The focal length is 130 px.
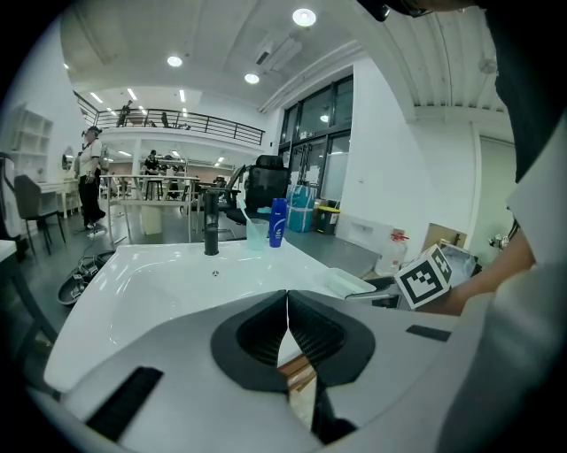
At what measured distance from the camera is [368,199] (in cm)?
223.3

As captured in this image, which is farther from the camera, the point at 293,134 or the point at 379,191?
the point at 293,134

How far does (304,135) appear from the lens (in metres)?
3.764

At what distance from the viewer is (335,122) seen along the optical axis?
302.2 centimetres

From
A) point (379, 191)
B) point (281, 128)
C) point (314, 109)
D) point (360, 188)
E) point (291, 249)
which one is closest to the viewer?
point (291, 249)

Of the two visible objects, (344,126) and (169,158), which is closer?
(344,126)

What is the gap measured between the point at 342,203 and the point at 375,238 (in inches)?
39.33

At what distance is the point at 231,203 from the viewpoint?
4.723ft

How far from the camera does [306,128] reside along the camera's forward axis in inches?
151.87

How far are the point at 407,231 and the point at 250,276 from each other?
249.5 cm

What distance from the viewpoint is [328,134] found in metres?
3.066

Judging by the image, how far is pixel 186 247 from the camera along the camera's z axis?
357 mm

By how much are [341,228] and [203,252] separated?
8.673 feet

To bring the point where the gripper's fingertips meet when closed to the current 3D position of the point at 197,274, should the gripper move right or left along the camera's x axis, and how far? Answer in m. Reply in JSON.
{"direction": "left", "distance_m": 0.215}

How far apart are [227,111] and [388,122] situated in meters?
5.617

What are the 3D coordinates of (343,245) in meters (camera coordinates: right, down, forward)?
(1.010, 0.337, 2.185)

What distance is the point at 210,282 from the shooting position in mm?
268

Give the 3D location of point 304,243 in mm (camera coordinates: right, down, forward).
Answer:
(298, 269, 2000)

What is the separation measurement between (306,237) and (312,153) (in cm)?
282.1

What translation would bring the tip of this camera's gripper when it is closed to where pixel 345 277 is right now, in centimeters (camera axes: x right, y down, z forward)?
(15.7, 8.5, 21.8)

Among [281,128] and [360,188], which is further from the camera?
[281,128]

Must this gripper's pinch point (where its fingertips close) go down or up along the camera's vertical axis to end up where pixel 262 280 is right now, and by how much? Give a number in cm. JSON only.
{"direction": "down", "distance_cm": 8.4}

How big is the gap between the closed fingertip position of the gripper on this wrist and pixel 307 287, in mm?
224

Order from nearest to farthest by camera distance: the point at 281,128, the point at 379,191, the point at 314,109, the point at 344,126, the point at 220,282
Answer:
the point at 220,282 → the point at 379,191 → the point at 344,126 → the point at 314,109 → the point at 281,128

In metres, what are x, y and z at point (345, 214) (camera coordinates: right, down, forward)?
(1.216, -0.232, 2.554)

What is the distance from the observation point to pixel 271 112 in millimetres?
4864

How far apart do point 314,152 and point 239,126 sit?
11.828 ft
